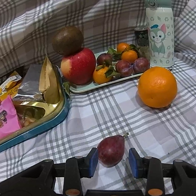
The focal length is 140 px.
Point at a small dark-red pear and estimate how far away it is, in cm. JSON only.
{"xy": [111, 152], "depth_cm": 17.4}
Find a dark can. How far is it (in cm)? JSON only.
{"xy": [141, 38], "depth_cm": 32.5}
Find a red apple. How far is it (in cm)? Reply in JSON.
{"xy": [77, 66], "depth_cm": 24.6}
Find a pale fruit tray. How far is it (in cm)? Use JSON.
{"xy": [85, 89], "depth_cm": 28.4}
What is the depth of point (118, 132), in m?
0.220
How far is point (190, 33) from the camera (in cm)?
27.4
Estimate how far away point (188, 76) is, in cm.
29.3
